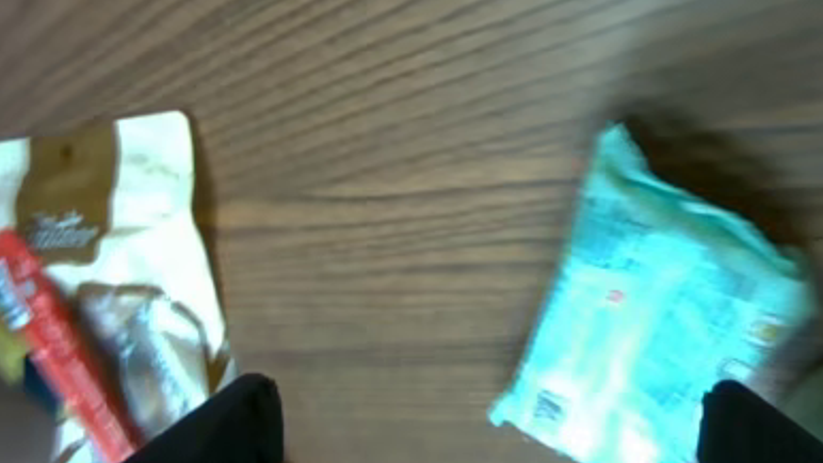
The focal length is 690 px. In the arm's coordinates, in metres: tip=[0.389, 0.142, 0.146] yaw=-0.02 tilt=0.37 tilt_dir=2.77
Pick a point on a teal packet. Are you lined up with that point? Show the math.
Teal packet: pixel (681, 297)
Where the gripper would land: (654, 139)
Gap right in the picture ≈ 0.015 m
Gap up in the picture ≈ -0.041 m
Picture right, in the arm's axes = (cos(yaw), sin(yaw)) = (cos(-0.02), sin(-0.02)) = (1.000, -0.020)
Picture up, in the arm's axes = (-sin(yaw), cos(yaw)) = (0.020, 1.000)
Move = gap right * picture right + gap up * picture up = 0.015 * (1.000, -0.020) + (-0.041) * (0.020, 1.000) = (0.014, -0.041) m
Target = tip + move = (0.389, 0.142) + (0.014, -0.041) = (0.403, 0.101) m
Distance to move = sqrt(0.014^2 + (-0.041)^2) = 0.043 m
Lined up (within 0.02 m)? 0.043 >= 0.02, so no
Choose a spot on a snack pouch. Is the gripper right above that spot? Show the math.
Snack pouch: pixel (88, 190)
Where the gripper would land: (654, 139)
Gap right in the picture ≈ -0.248 m
Gap up in the picture ≈ -0.047 m
Picture right, in the arm's axes = (cos(yaw), sin(yaw)) = (cos(-0.02), sin(-0.02)) = (1.000, -0.020)
Picture up, in the arm's axes = (-sin(yaw), cos(yaw)) = (0.020, 1.000)
Move = gap right * picture right + gap up * picture up = -0.248 * (1.000, -0.020) + (-0.047) * (0.020, 1.000) = (-0.249, -0.042) m
Target = tip + move = (0.389, 0.142) + (-0.249, -0.042) = (0.140, 0.100) m
Distance to move = sqrt((-0.249)^2 + (-0.042)^2) = 0.253 m
Lined up (within 0.02 m)? 0.253 >= 0.02, so no
